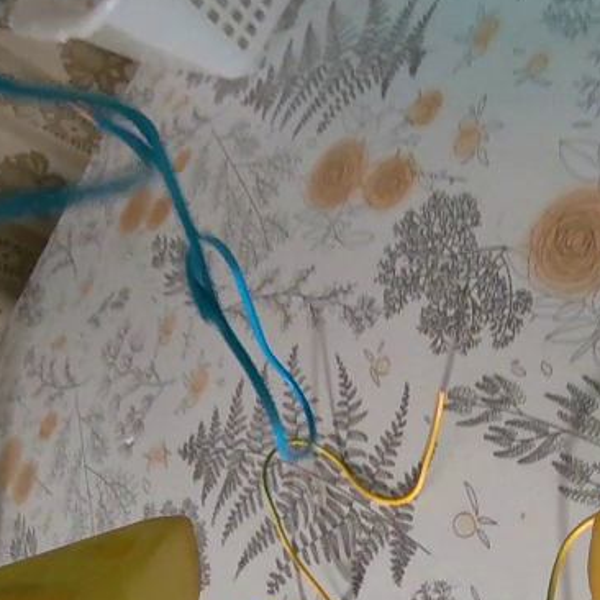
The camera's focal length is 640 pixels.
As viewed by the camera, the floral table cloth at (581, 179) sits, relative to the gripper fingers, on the right.
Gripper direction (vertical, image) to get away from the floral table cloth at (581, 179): down.
